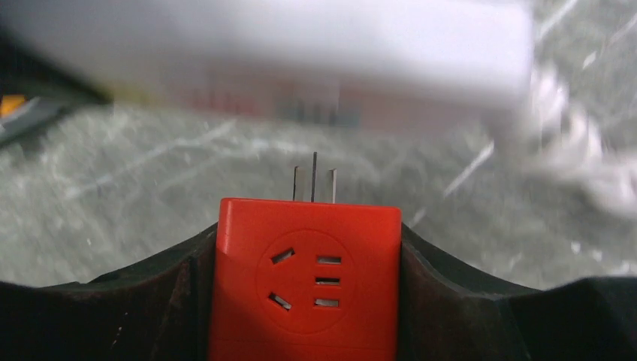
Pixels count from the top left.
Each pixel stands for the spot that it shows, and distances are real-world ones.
| distance between point (302, 154) and point (100, 219) | 166 millimeters |
| dist point (240, 307) to point (138, 162) | 203 millimeters |
| point (448, 216) depth estimate | 197 millimeters |
| point (34, 194) observed depth | 269 millimeters |
| point (138, 162) camera distance | 254 millimeters |
| point (1, 250) z-depth | 262 millimeters |
| distance to point (100, 219) minus distance to point (240, 307) | 150 millimeters |
| depth reading for point (302, 154) | 227 millimeters |
